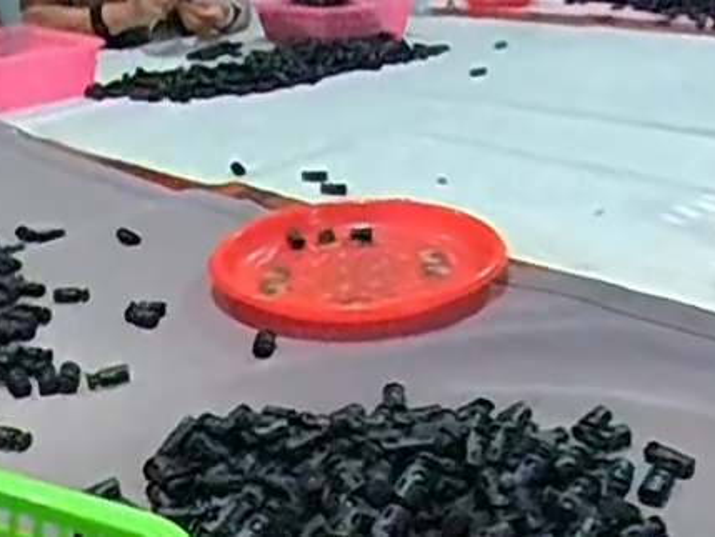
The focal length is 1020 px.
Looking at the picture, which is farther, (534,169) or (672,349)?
(534,169)

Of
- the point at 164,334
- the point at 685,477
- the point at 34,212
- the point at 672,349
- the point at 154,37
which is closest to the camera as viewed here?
the point at 685,477

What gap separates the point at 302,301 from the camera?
2.570 ft

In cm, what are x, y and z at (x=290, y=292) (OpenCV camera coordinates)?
(-5.3, 1.9, 80.2)

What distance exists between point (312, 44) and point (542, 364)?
126.1 cm

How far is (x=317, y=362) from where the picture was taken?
69.2cm

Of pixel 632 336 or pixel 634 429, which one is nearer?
pixel 634 429

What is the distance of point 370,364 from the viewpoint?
2.221 ft

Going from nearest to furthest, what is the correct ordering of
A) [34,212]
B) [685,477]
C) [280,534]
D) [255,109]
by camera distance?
[280,534]
[685,477]
[34,212]
[255,109]

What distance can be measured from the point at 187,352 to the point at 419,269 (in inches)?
8.82

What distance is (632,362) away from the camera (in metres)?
0.67

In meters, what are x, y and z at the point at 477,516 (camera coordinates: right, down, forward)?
(0.055, 0.114, 0.466)

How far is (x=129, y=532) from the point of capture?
1.282ft

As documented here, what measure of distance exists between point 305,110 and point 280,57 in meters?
0.39

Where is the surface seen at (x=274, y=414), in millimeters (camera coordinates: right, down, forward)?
(-49, 86, 598)

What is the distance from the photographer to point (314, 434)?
56.2 centimetres

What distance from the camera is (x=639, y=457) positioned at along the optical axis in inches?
21.93

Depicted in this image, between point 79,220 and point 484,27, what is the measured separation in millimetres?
1764

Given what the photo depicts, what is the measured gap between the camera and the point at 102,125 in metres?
1.60

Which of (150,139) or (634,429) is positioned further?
(150,139)

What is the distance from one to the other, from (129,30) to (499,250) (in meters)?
1.70

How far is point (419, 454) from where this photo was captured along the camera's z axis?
1.528ft

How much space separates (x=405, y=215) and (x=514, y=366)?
0.29 metres
